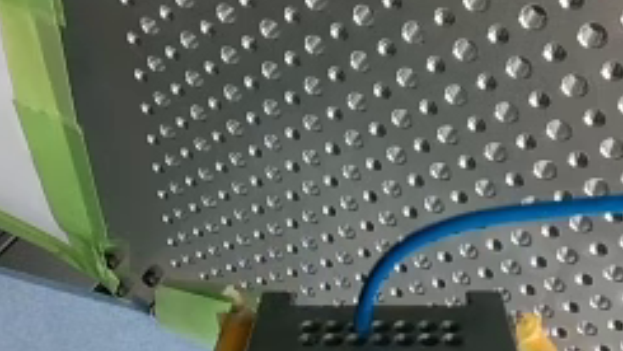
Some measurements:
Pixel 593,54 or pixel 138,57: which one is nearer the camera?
pixel 593,54
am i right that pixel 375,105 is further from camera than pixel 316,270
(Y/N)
N
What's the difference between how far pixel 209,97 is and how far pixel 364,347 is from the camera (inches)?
9.6
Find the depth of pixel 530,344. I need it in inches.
4.8
